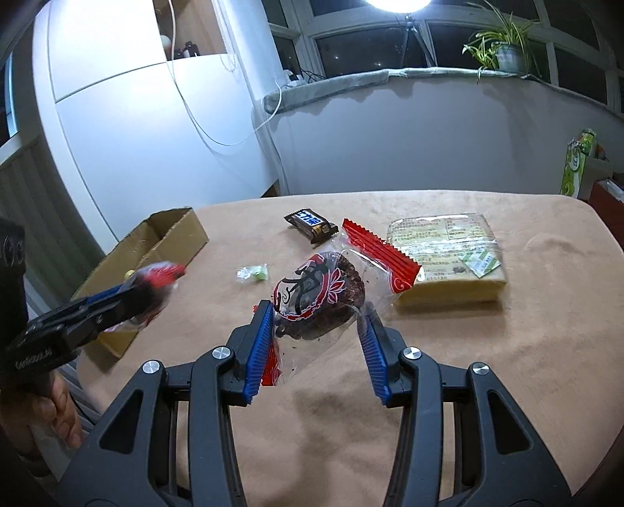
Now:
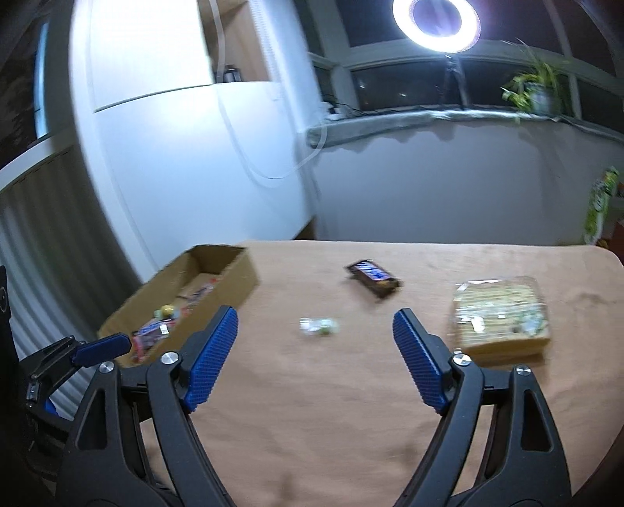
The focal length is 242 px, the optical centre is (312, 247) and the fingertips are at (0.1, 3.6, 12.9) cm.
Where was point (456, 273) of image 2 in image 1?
[399, 217]
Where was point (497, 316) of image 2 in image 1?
[435, 254]
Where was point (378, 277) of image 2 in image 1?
[314, 222]
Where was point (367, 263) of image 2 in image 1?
[306, 212]
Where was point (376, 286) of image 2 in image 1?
[311, 232]
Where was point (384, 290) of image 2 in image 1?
[319, 235]
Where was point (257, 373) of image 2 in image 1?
[192, 323]
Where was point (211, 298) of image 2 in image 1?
[156, 257]
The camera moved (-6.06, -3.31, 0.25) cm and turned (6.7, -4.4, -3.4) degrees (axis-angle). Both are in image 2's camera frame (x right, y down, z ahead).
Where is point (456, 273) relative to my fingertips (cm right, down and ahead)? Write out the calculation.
Same point in image 1: (399, 217)
Lens distortion: too large to triangulate
Estimated depth ~ 29.0 cm
Right of the camera ~ 19.9 cm
Down from the camera ~ 3.6 cm
From the fingertips = (right, down, depth) - fingertips = (19.9, 3.6, 29.0) - (0.1, 3.6, 12.9) = (19.8, 0.0, 16.1) cm
Between the fingers? no
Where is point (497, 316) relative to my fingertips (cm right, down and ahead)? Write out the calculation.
Same point in image 1: (435, 254)
Lens distortion: too large to triangulate
Estimated depth ~ 17.8 cm
Right of the camera ~ 18.1 cm
Down from the camera ~ 6.8 cm
From the fingertips = (right, down, depth) - fingertips = (18.1, 6.8, 17.8) - (0.1, 3.6, 12.9) = (18.0, 3.2, 4.9) cm
Between the fingers? no
